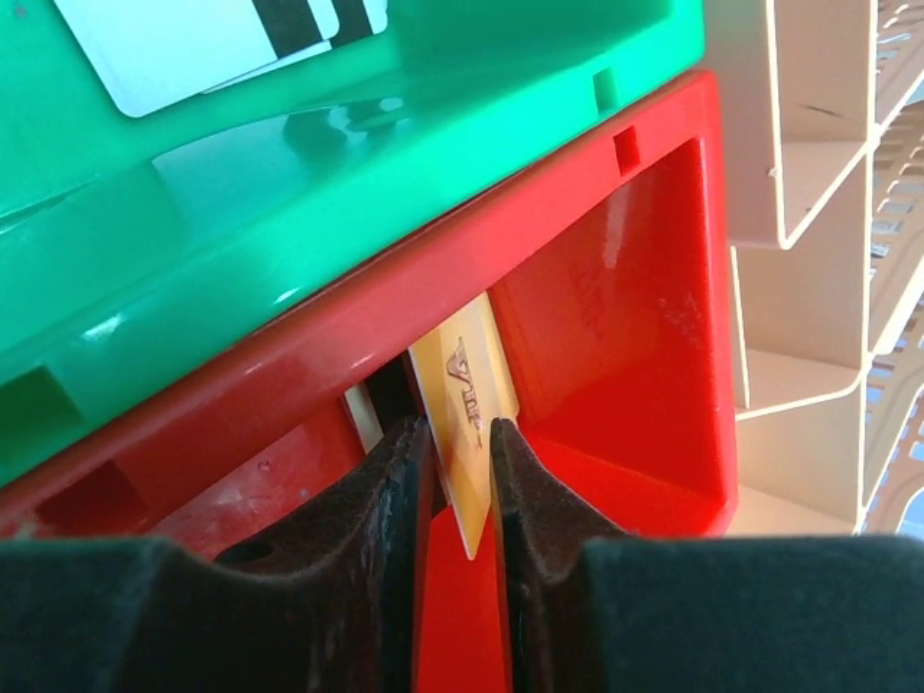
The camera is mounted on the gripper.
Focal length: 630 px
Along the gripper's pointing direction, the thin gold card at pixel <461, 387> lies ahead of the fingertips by 0.011 m.
